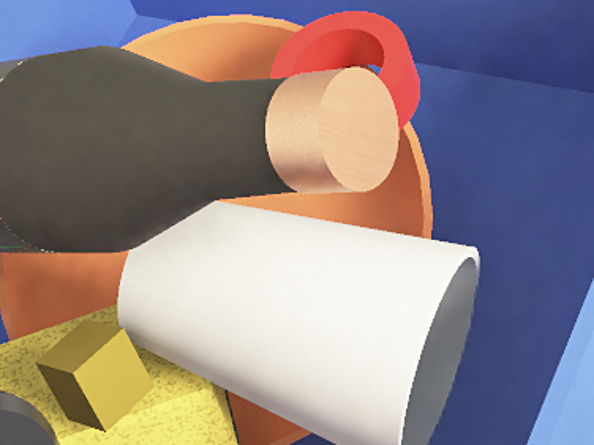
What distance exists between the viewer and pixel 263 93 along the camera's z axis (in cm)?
32.9

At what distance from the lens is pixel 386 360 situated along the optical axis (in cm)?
36.9

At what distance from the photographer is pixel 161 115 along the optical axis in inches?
13.71

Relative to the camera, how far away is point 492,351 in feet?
1.600

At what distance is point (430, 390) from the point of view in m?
0.429

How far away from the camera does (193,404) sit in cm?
41.7

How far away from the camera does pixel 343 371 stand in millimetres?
375

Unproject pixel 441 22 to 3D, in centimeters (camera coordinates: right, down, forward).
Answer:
(5.9, -8.1, 54.7)

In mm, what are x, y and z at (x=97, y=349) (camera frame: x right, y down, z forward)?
(-60, 38, 401)

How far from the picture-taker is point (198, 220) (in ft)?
1.331

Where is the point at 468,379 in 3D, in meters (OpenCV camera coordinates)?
(0.061, 0.056, 0.484)

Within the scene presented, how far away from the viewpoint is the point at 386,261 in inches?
15.09
